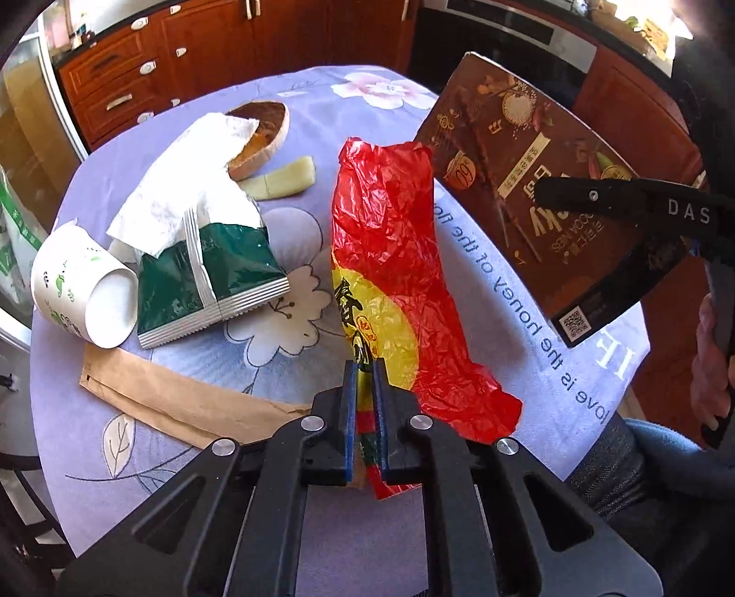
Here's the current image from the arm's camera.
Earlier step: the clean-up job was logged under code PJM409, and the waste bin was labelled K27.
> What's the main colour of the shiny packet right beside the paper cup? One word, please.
Green
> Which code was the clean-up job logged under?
The clean-up job was logged under code PJM409.
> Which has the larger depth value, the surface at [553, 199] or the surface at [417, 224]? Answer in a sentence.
Comparing how far the surface at [553, 199] and the surface at [417, 224] are from the camera, the farther is the surface at [417, 224].
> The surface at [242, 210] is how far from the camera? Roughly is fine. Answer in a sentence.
The camera is separated from the surface at [242, 210] by 162 millimeters.
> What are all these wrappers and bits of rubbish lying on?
A table with a floral tablecloth
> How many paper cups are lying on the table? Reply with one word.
One
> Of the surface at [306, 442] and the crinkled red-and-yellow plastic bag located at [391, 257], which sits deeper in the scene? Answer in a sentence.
Between the surface at [306, 442] and the crinkled red-and-yellow plastic bag located at [391, 257], the greater distance from the camera belongs to the crinkled red-and-yellow plastic bag located at [391, 257].
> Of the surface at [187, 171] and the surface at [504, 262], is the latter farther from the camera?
yes
